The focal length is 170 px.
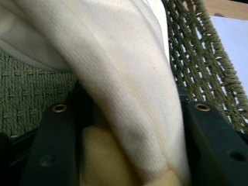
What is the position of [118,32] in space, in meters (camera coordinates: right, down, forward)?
(-0.003, -0.024, 0.068)

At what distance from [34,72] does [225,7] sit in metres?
0.541

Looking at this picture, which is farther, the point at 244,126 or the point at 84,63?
the point at 244,126

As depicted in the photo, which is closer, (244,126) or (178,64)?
(244,126)

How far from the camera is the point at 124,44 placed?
6.8cm

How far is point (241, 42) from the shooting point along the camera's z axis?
421 millimetres

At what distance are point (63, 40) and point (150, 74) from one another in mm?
36

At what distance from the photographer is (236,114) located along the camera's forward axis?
151mm

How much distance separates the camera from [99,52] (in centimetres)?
6.1

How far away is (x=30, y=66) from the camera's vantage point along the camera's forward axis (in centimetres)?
19.7

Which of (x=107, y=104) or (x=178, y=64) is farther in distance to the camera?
(x=178, y=64)

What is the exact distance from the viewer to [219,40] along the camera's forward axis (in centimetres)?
16.3

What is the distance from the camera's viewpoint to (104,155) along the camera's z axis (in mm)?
68

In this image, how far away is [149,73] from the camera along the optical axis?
0.069m

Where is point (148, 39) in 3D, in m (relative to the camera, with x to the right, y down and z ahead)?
(0.010, -0.023, 0.074)

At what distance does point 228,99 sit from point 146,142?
0.128 m

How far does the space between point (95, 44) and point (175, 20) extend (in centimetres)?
17.9
